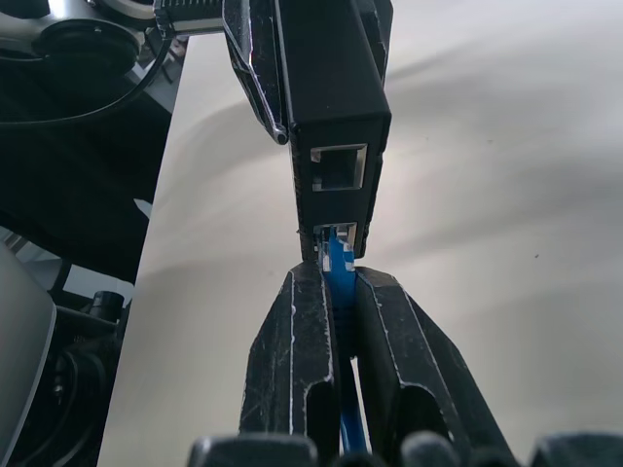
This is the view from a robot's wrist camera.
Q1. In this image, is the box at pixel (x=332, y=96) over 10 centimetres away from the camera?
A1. no

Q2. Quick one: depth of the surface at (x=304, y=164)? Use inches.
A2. 3 inches

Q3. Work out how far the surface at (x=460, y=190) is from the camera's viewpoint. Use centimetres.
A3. 21 centimetres

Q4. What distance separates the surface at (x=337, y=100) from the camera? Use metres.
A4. 0.08 metres

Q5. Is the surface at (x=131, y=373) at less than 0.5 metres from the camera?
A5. yes

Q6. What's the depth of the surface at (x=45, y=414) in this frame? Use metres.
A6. 0.27 metres

